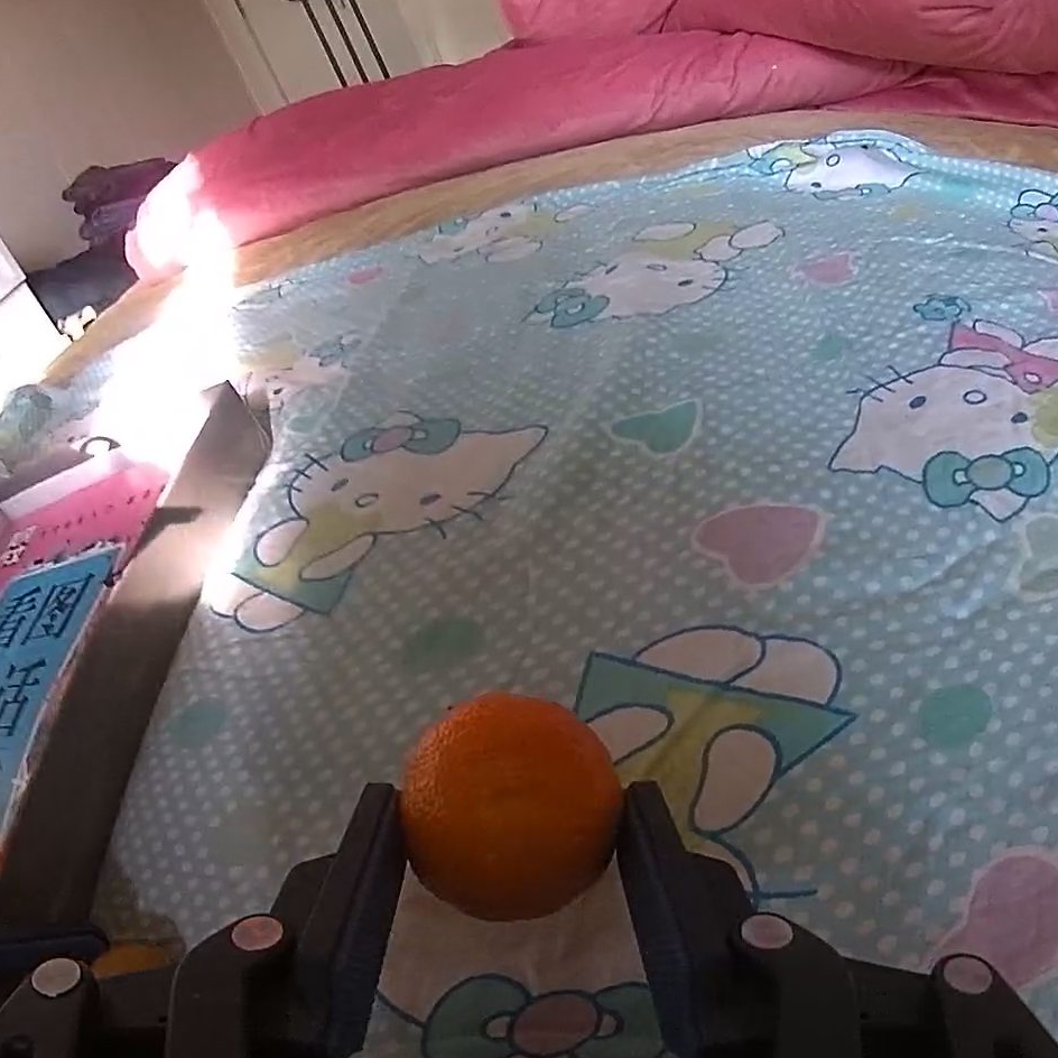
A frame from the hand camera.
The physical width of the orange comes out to 3.7 cm.
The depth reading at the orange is 10.1 cm.
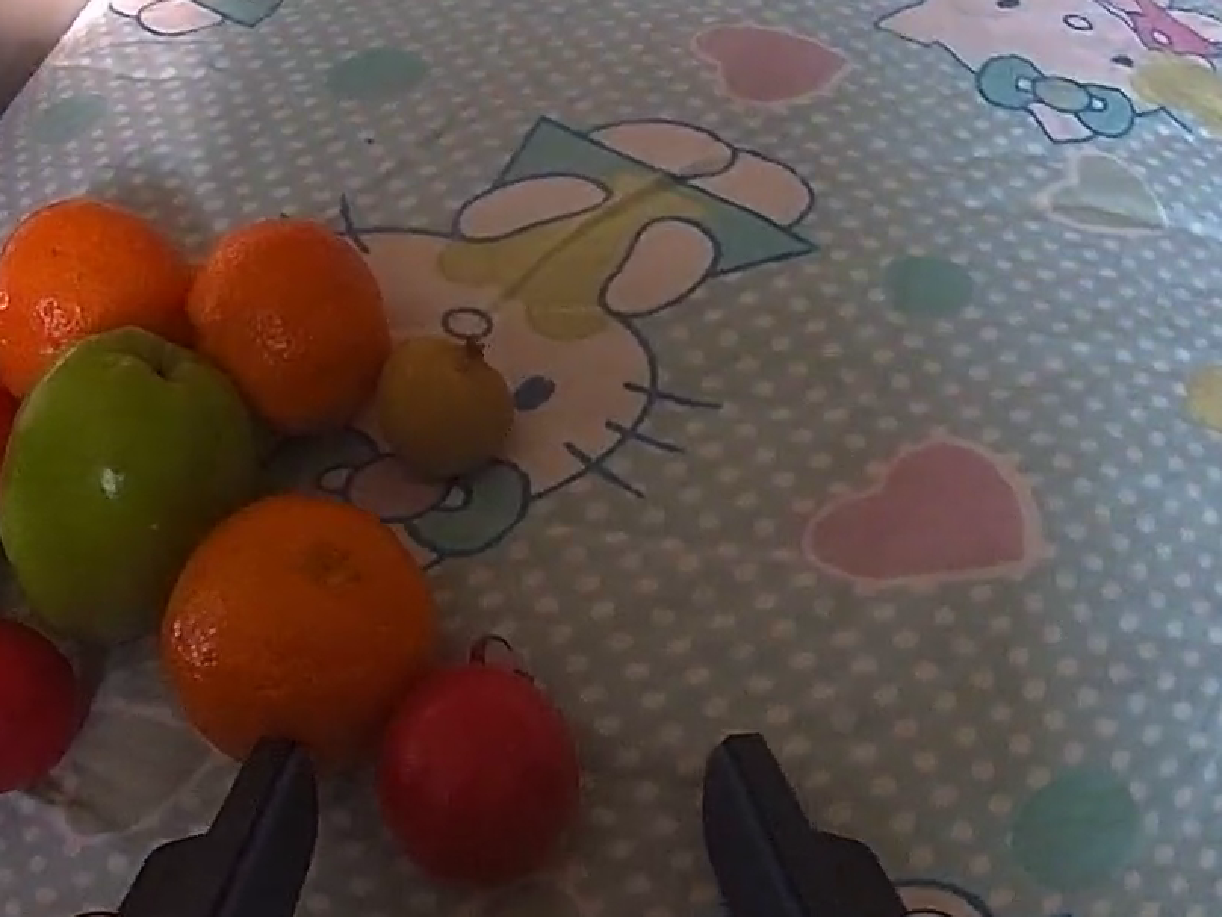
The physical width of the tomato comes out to 2.7 cm.
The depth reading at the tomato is 11.3 cm.
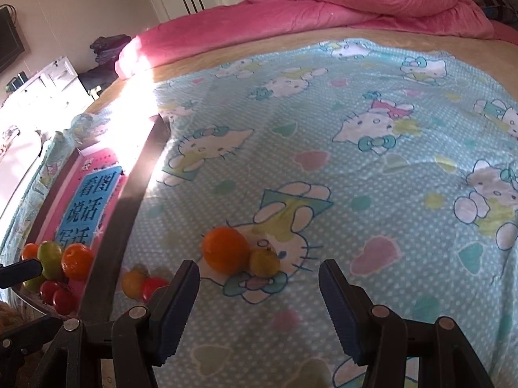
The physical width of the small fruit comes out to 2.3 cm.
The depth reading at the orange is 17.0 cm.
